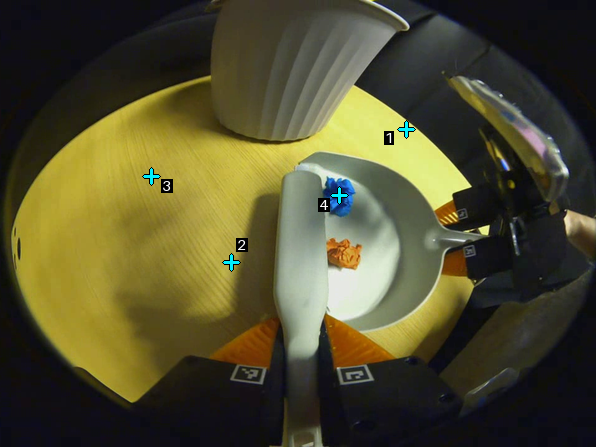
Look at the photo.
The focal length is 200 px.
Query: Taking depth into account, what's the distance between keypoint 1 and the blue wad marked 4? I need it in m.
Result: 0.344
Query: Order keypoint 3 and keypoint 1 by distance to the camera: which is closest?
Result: keypoint 3
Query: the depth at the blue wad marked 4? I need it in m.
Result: 0.207
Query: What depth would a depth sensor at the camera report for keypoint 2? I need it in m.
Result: 0.190
